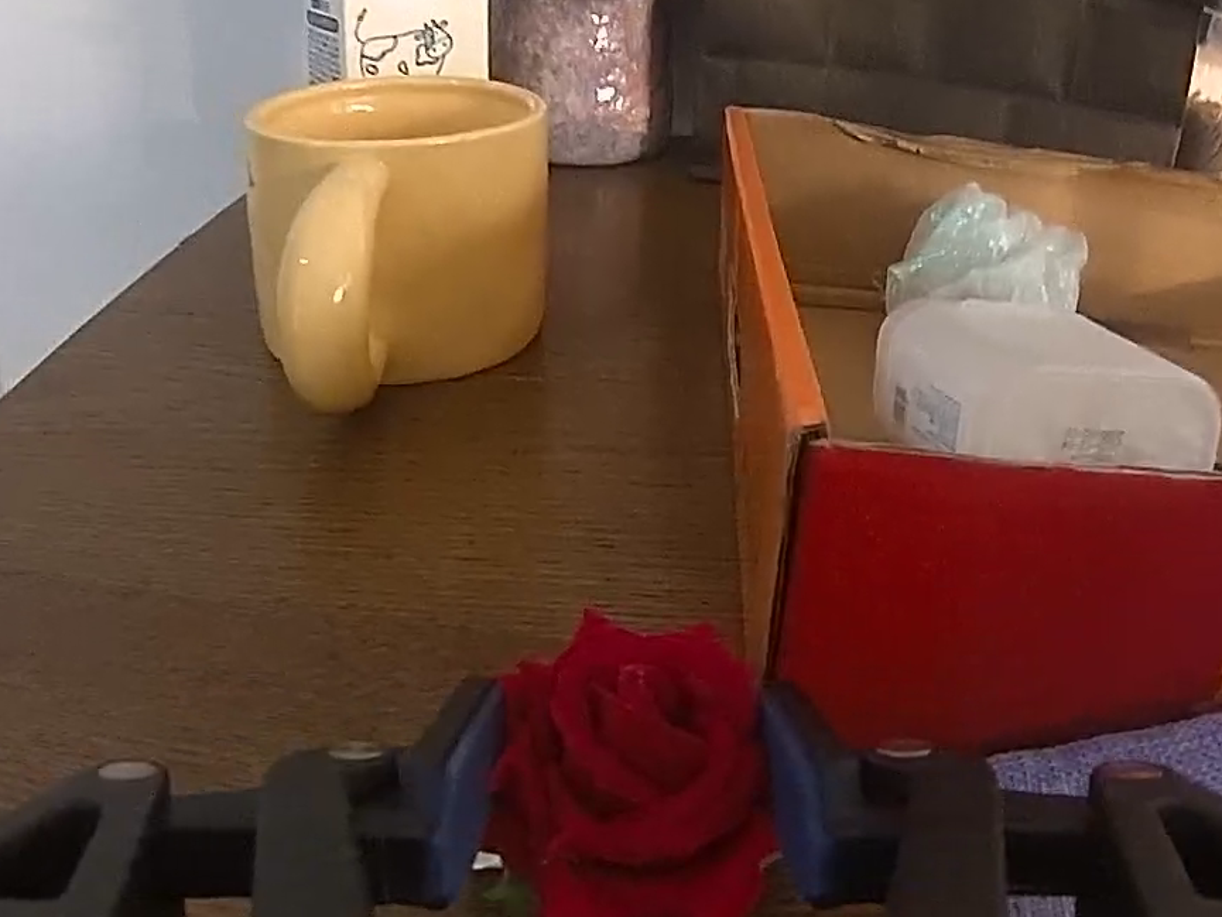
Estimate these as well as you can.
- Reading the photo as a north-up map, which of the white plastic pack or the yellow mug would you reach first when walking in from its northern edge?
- The yellow mug
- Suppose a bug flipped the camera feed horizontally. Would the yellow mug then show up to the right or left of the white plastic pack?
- Right
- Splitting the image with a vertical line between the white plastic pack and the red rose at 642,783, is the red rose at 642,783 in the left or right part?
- Left
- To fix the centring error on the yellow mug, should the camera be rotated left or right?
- Left
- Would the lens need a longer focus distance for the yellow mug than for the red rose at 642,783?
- Yes
